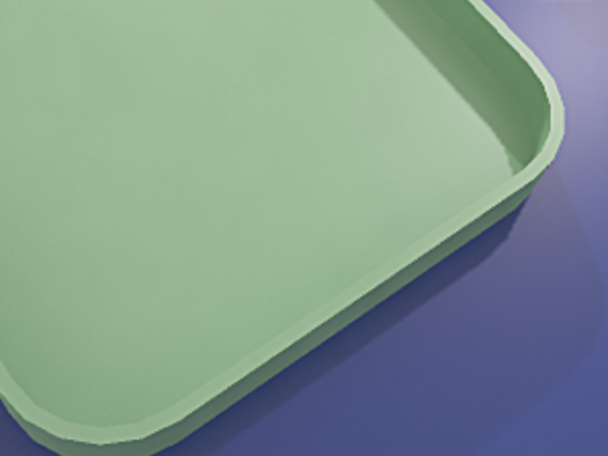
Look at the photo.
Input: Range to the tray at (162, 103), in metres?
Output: roughly 0.313m
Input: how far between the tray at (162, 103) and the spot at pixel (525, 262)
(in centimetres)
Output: roughly 12.1cm
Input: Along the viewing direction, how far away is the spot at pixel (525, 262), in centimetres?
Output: roughly 30.7cm
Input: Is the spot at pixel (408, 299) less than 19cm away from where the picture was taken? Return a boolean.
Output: false
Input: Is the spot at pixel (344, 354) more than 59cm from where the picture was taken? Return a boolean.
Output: false
